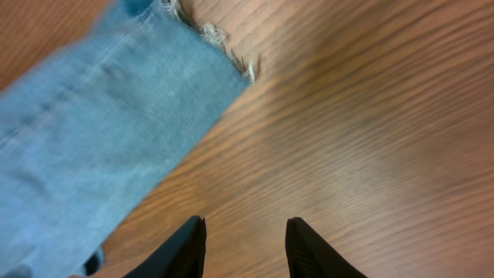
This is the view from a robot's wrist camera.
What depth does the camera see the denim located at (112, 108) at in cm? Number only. 23.1
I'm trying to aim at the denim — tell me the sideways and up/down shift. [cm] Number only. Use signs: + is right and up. [-12.4, 0.0]
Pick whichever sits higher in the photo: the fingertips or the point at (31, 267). the fingertips
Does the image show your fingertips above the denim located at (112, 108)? no
